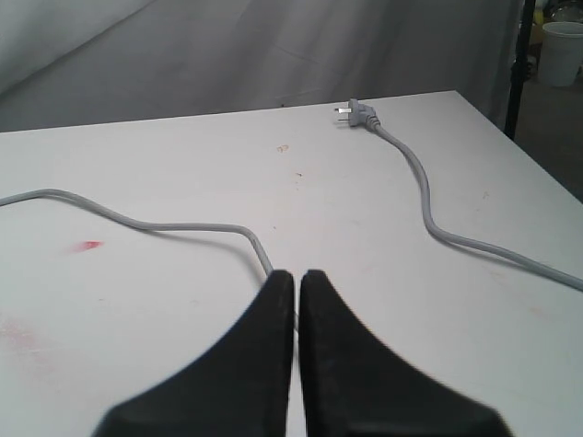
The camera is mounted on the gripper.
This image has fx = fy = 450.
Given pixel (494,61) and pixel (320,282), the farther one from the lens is pixel (494,61).
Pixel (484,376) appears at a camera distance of 30.3 centimetres.
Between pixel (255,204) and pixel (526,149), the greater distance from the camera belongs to pixel (526,149).
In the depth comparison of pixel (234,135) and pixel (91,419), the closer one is pixel (91,419).
